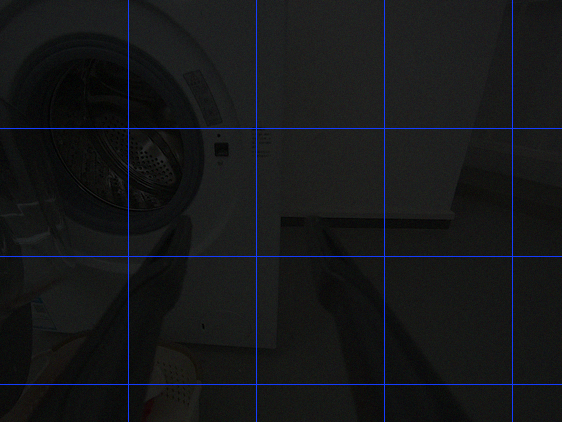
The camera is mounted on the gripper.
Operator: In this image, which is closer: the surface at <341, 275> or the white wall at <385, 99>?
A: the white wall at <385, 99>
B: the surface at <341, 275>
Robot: B
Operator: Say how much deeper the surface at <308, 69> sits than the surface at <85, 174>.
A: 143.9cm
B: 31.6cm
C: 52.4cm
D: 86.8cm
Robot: B
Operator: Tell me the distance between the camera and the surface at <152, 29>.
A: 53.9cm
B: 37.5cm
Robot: B
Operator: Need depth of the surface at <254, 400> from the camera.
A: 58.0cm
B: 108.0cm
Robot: A
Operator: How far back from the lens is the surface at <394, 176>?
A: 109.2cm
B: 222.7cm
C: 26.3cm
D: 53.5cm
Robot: A
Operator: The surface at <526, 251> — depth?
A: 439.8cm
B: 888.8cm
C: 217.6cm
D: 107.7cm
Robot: D
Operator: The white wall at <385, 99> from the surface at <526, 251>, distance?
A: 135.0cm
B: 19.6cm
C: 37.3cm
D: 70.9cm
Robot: D
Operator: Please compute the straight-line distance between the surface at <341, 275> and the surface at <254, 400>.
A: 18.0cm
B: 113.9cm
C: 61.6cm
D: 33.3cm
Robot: C
